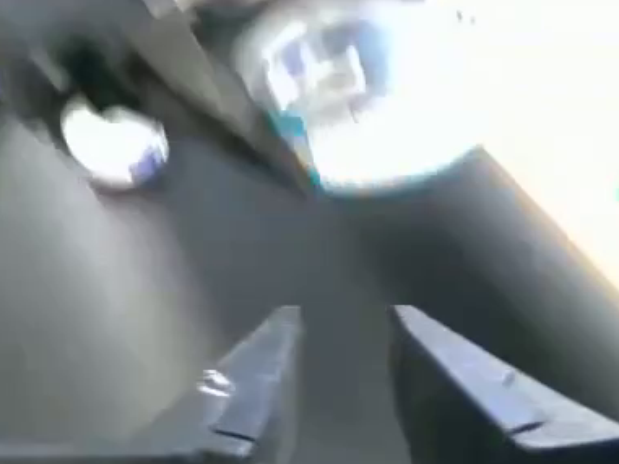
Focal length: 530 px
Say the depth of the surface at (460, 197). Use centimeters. approximately 46.8 centimeters
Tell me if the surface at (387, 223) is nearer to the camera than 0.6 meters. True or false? true
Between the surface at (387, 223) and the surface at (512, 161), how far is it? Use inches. approximately 6.4 inches
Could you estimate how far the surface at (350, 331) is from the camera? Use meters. approximately 0.401 meters
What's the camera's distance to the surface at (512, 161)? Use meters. approximately 0.302 meters
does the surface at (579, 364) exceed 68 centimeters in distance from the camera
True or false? false
